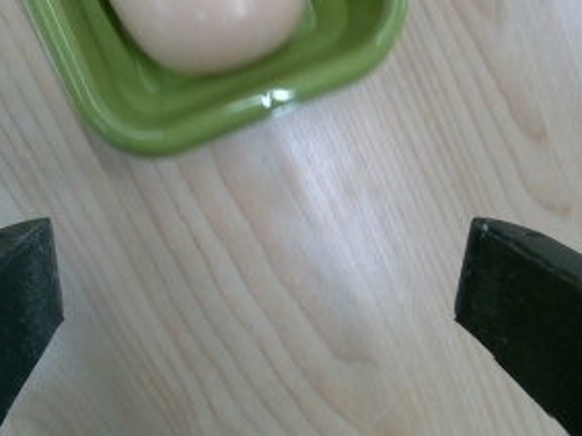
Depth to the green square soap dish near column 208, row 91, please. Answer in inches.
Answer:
About 4.7 inches from the camera.
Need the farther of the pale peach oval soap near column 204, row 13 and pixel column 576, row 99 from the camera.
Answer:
That's pixel column 576, row 99.
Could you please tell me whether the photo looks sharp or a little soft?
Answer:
A little soft and blurry
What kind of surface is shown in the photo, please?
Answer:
It is a light surface with a wood-grain pattern.
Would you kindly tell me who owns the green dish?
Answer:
I'm afraid I can't tell who owns it from the photo.
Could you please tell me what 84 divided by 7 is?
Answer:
12
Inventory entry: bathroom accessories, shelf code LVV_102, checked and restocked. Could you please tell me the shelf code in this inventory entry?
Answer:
LVV_102
